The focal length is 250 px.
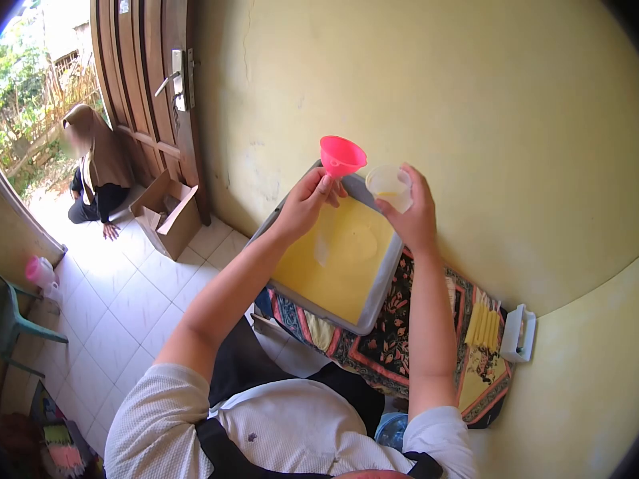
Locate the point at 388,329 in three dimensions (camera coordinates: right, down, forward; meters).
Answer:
(0.184, 0.238, 0.602)

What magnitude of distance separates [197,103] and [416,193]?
922 millimetres

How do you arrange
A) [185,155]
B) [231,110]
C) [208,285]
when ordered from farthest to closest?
1. [185,155]
2. [231,110]
3. [208,285]

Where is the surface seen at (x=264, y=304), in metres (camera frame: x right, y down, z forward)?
(-0.130, 0.154, 0.557)

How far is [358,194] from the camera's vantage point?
69.2cm

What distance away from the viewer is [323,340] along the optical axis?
55.1 cm

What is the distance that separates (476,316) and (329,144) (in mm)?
720

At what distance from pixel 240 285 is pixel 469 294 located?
0.75 meters

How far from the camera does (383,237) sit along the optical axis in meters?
0.67

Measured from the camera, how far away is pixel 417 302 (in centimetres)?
43.2

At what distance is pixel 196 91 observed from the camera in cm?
75.8

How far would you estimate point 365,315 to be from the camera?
1.668 ft

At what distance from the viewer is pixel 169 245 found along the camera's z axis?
3.416 feet

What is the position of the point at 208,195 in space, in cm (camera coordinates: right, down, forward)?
(-60.3, -24.1, 122.3)

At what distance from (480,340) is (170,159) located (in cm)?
153.4

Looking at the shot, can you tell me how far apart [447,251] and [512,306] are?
1.248 ft

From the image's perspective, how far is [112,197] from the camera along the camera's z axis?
47.88 inches

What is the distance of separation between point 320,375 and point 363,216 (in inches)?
25.76

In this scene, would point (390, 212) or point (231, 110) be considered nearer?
point (390, 212)

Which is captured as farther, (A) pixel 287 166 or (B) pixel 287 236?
(A) pixel 287 166

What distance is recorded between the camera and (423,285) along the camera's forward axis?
0.42 m

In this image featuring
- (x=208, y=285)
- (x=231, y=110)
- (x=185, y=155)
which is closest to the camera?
(x=208, y=285)
